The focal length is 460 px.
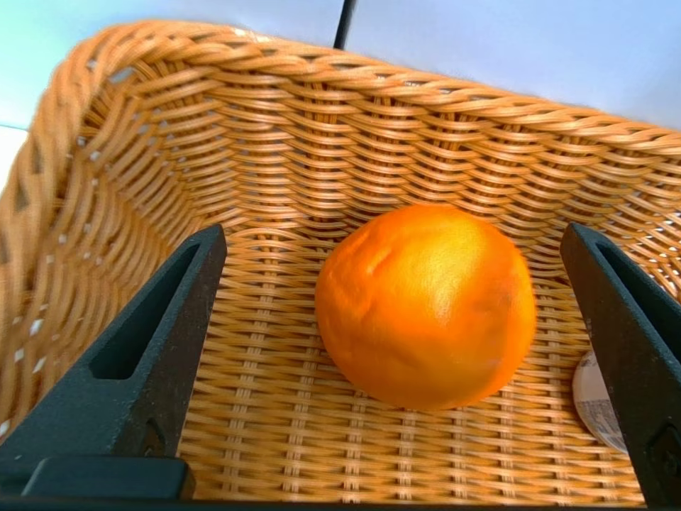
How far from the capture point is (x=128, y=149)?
152 mm

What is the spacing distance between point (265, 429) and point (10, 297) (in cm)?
10.4

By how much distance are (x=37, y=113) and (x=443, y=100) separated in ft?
0.409

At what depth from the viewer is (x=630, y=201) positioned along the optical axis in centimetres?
19.4

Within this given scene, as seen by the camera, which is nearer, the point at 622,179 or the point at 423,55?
the point at 423,55

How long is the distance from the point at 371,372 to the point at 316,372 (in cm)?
5.2

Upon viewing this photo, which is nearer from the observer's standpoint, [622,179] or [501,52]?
[501,52]

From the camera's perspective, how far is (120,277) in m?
0.153

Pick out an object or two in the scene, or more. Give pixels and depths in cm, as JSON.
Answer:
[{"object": "orange wicker basket", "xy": [291, 454], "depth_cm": 17.9}]

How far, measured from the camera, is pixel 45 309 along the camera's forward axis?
121 mm

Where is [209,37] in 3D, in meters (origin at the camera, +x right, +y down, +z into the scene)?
(-0.042, -0.070, 0.149)

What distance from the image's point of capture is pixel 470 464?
0.191m

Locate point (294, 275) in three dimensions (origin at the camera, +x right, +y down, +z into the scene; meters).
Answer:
(-0.021, 0.009, 0.209)

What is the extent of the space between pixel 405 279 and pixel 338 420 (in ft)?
0.266

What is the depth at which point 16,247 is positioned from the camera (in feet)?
0.373

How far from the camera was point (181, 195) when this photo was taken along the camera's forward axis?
183 mm

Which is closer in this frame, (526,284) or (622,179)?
(526,284)

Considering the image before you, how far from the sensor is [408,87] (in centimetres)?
15.8
